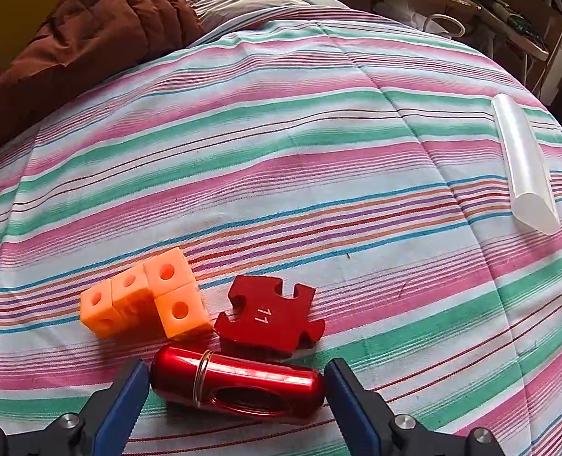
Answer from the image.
**how far away is the shiny red metal cylinder at x=236, y=389 from the camera in this shot
[1] 1.8 inches
[2] 4.0 inches
[3] 0.8 inches**
[2]

**How much is the distance from point x=262, y=419 to the orange cube block at x=145, y=299?
[1] 1.0 inches
[2] 3.0 inches
[3] 2.1 inches
[4] 1.4 inches**
[2]

**Range to point x=411, y=101?
[1] 5.8 inches
[2] 9.2 inches
[3] 14.4 inches
[4] 3.7 inches**
[2]

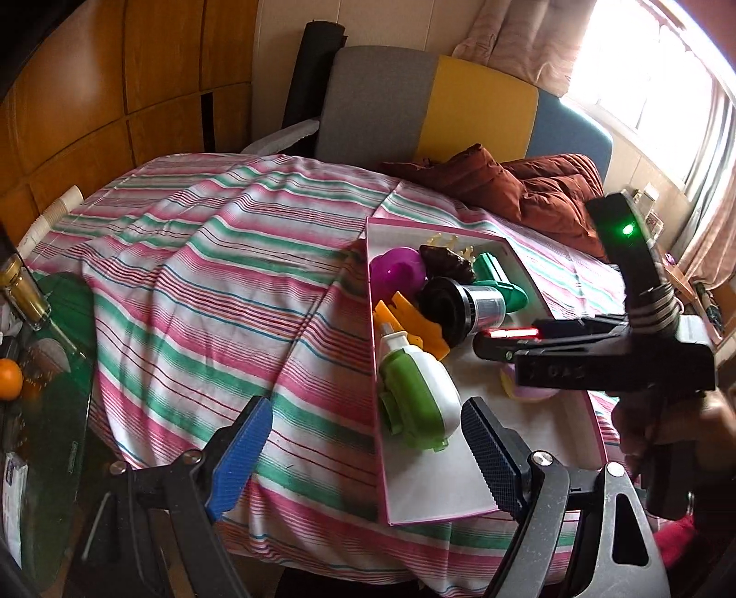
**how far away is the striped cloth at x=207, y=276 from the camera in this shot
[1] 10.6 inches
[2] 2.4 inches
[3] 5.0 inches
[4] 22.2 inches**
[1]

**How much is the distance from point x=511, y=445 to point x=420, y=474?
[1] 4.3 inches
[2] 16.1 inches
[3] 8.4 inches
[4] 31.1 inches**
[1]

**Range to point x=430, y=422?
[1] 5.7 inches
[2] 11.9 inches
[3] 2.8 inches
[4] 1.3 inches**
[1]

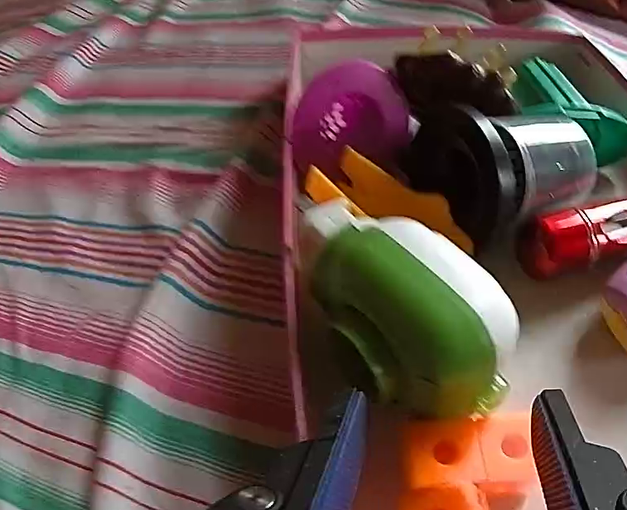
**how far away is point x=221, y=235 from the camera in this shot
[1] 8.6 inches
[2] 25.4 inches
[3] 12.3 inches
[4] 17.7 inches**
[1]

**How much is the distance from the green-and-white toy at x=407, y=312 to point x=221, y=235?
[1] 9.6 inches
[2] 4.5 inches
[3] 2.1 inches**
[2]

**Range to the green-and-white toy at x=407, y=312?
[1] 21.0 inches
[2] 2.4 inches
[3] 4.9 inches
[4] 10.2 inches**
[3]

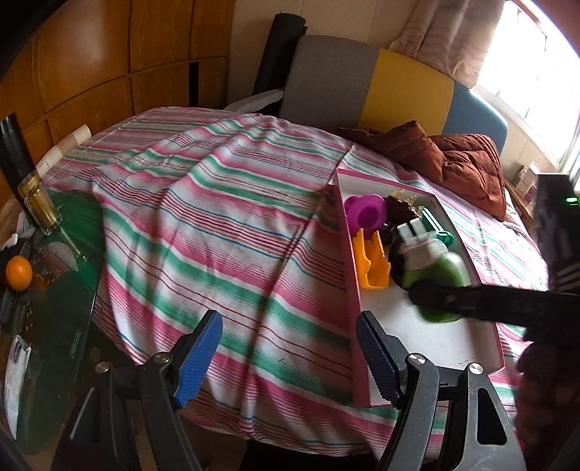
**how far away is the striped cloth at x=218, y=217 from the camera in this shot
[1] 5.7 inches
[2] 10.1 inches
[3] 3.2 inches**
[2]

**How much is the distance from point x=342, y=356 to the striped cloth at x=218, y=217?
[1] 3.8 inches
[2] 0.8 inches
[3] 1.8 inches
[4] 8.0 inches**
[4]

**Range to point x=342, y=356?
[1] 13.9 inches
[2] 6.7 inches
[3] 59.2 inches
[4] 28.7 inches**
[2]

